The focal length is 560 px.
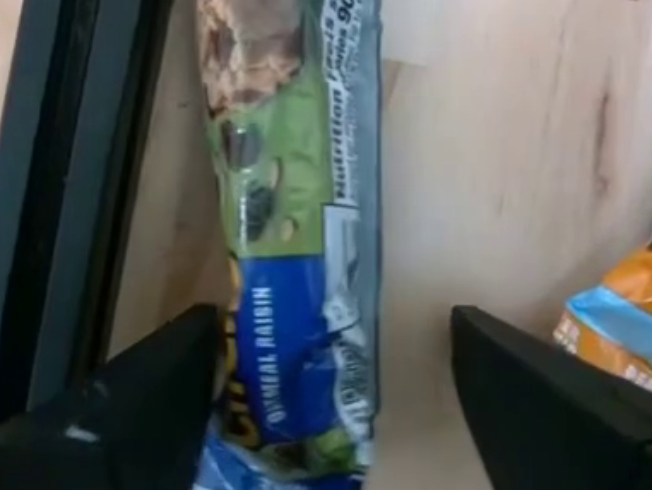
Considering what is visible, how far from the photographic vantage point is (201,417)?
0.299 ft

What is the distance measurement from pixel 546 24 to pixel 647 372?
0.07 m

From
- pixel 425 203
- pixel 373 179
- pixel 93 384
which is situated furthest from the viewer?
pixel 425 203

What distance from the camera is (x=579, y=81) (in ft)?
0.37

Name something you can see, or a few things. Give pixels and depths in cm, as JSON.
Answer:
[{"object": "black rail", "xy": [59, 175], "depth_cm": 9.0}, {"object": "single dark blue bar", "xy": [288, 209], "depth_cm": 8.1}]

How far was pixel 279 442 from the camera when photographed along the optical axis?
8.1 cm

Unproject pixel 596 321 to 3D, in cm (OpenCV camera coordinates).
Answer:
(4.9, 1.4, 10.5)

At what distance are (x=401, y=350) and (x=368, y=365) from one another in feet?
0.10

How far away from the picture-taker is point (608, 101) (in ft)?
0.37

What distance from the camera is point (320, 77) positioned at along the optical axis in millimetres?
86

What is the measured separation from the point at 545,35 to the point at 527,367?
0.226 feet

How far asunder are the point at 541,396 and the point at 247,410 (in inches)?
1.62

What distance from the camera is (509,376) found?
86mm

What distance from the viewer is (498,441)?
0.09m

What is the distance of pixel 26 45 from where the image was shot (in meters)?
0.09

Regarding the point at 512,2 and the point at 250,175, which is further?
the point at 512,2

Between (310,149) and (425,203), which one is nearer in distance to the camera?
(310,149)

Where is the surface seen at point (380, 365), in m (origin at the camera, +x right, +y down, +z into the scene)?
(0.011, 0.024, 0.111)
